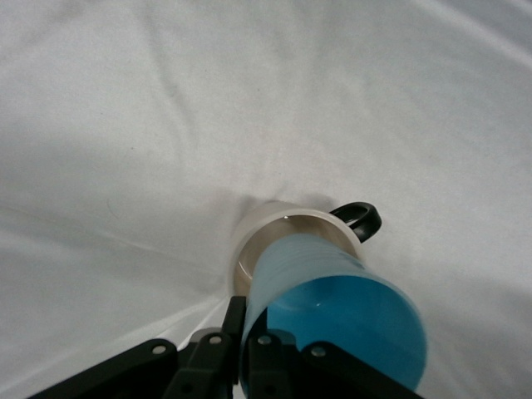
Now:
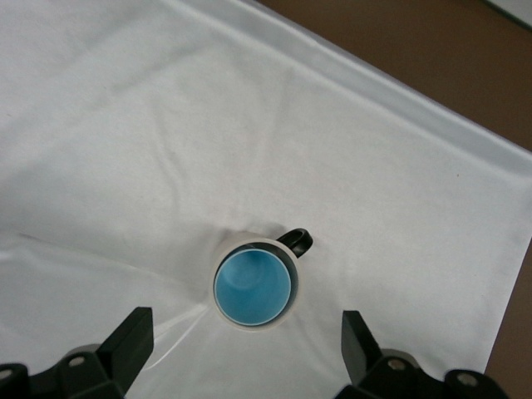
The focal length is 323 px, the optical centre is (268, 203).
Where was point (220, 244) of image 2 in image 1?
[240, 215]
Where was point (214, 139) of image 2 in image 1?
[232, 67]
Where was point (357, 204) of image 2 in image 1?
[429, 164]
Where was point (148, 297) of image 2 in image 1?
[144, 283]
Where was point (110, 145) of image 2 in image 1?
[87, 73]
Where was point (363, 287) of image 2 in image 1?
[431, 276]
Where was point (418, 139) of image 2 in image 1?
[521, 71]
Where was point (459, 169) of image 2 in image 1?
out of view
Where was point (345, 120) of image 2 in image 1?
[417, 43]
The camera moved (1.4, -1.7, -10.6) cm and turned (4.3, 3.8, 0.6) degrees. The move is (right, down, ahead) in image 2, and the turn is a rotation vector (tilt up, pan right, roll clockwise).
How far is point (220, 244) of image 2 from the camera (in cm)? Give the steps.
In image 1: (240, 215)
Lens distortion: small
Corrected for the turn = (240, 215) rotated by (-4.3, -3.8, -0.6) degrees = (218, 240)
Parallax in y = 240 - 244 = -4 px, too small to triangulate
Estimated depth: about 37.5 cm
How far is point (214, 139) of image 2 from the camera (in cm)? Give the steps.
In image 1: (232, 67)
Lens distortion: small
Corrected for the turn = (232, 67) rotated by (-4.3, -3.8, -0.6) degrees = (210, 94)
Parallax in y = 94 - 139 = -45 px
Pixels from centre = 94 - 203 = -109 px
Depth = (focal length * move down - pixels from centre * move ahead) / parallax = (323 * (-1.7) - (-109) * (-10.6)) / (-45) = (-549.1 - 1155.4) / (-45) = -1704.5 / (-45) = 37.9 cm
